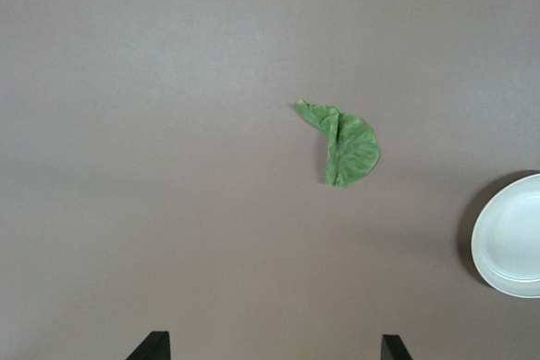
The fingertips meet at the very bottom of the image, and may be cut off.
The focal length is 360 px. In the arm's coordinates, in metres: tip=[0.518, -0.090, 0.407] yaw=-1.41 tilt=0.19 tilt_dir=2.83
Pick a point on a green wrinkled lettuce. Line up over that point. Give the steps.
Green wrinkled lettuce: at (352, 156)
Spot straight below the gripper: (314, 188)
Gap right in the image ≈ 0.058 m
Gap up in the image ≈ 0.050 m
Image right, in the arm's axes = (cos(yaw), sin(yaw)) = (cos(-1.41), sin(-1.41)) = (0.160, -0.987)
Image up, in the arm's axes = (-sin(yaw), cos(yaw)) = (0.987, 0.160)
Move = gap right * image right + gap up * image up = 0.058 * (0.160, -0.987) + 0.050 * (0.987, 0.160) = (0.059, -0.049) m
New position = tip + move = (0.518, -0.090) + (0.059, -0.049) = (0.577, -0.139) m
Distance to move = sqrt(0.059^2 + (-0.049)^2) = 0.077 m
Lined up before the move (within 0.02 m)? 0.077 >= 0.02, so no
